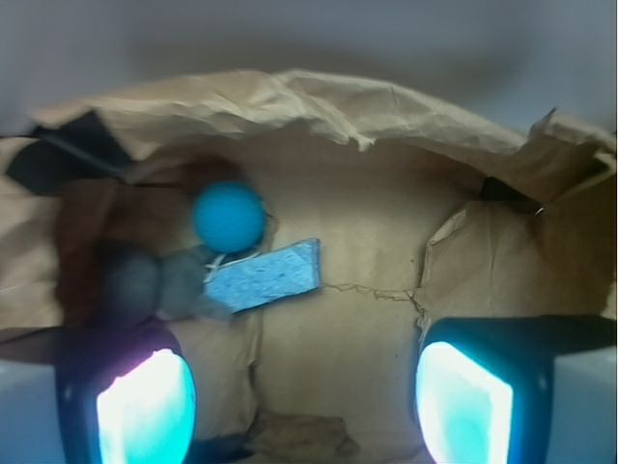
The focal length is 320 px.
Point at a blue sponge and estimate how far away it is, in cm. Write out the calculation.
Location: (247, 284)
Endpoints: (259, 256), (273, 300)
Span in pixels = √((273 − 259)² + (300 − 256)²) = 46 px
True span ≈ 2.6 cm
Depth = focal length × true span ÷ span in pixels = 320 × 2.6 ÷ 46 = 18.1 cm
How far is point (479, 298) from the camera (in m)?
0.21
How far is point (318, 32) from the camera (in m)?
0.21
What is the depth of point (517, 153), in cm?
13.2
